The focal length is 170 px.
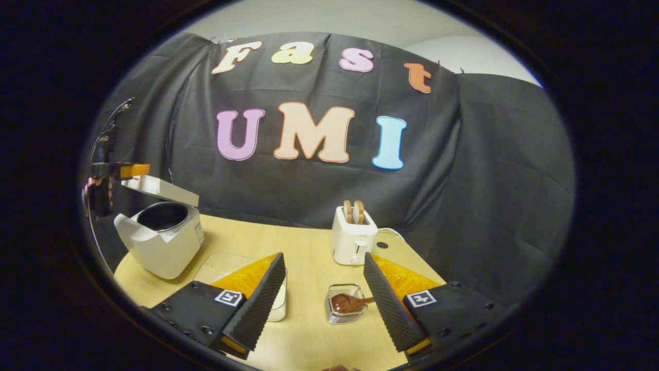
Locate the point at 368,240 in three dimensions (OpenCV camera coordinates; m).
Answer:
(0.119, 0.176, 0.469)

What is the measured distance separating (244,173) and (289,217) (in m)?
0.34

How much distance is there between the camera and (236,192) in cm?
76.1

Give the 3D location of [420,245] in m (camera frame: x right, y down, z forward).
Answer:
(0.574, 0.400, 0.864)

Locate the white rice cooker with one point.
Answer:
[159, 242]

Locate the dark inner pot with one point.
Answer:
(162, 215)

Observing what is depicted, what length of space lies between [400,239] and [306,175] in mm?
571

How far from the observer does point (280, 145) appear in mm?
714

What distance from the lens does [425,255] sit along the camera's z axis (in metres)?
0.87

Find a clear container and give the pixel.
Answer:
(226, 263)

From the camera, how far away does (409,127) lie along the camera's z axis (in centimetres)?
75.0

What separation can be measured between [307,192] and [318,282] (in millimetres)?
491

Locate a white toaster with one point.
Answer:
(353, 237)

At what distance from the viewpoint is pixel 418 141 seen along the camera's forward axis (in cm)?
76.4

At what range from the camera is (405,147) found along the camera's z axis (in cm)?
76.8

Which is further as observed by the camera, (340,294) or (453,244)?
(453,244)

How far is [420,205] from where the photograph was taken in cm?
80.8

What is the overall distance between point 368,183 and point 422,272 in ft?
1.75

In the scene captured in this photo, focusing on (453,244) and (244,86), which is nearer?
(244,86)

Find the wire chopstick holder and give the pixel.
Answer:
(342, 319)

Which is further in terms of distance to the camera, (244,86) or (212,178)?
(212,178)

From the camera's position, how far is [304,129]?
2.318 feet

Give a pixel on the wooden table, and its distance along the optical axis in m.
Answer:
(304,247), 0.579 m
